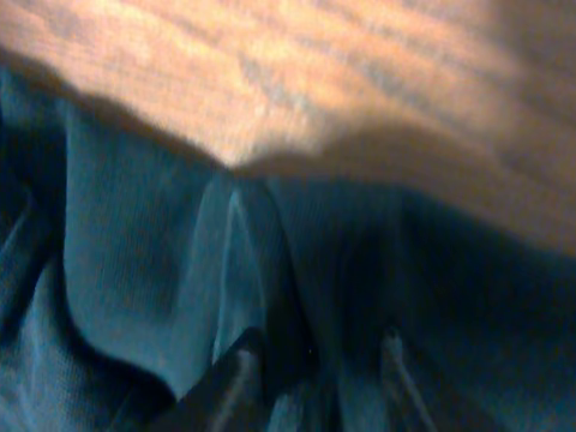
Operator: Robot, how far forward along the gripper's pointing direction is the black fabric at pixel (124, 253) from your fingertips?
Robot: 0.027 meters in the pointing direction.
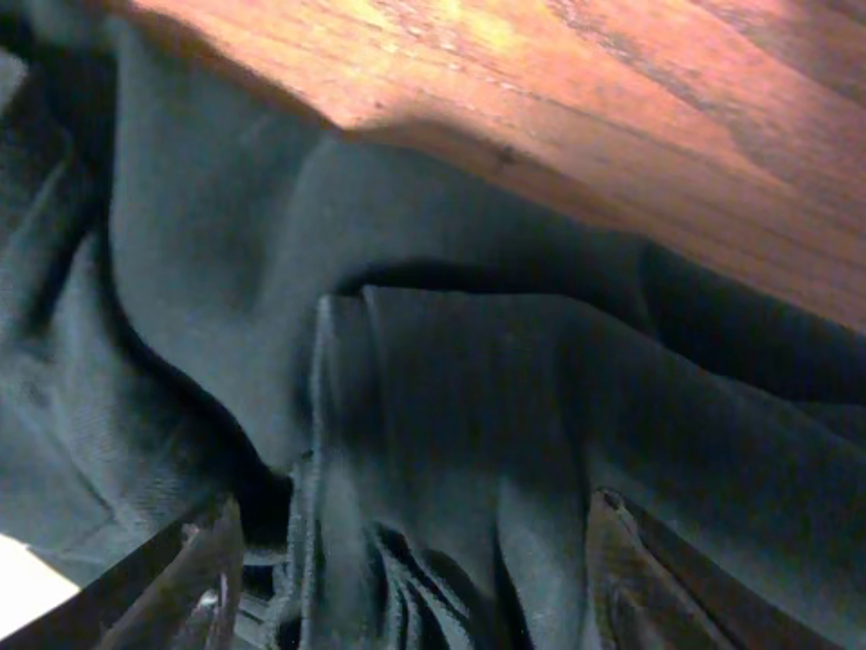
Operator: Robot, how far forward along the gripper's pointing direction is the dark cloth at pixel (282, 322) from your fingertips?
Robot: 0.036 meters in the pointing direction.
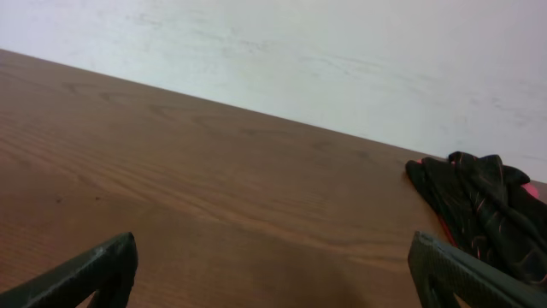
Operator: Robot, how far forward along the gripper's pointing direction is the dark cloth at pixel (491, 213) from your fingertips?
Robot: 0.242 meters in the pointing direction.
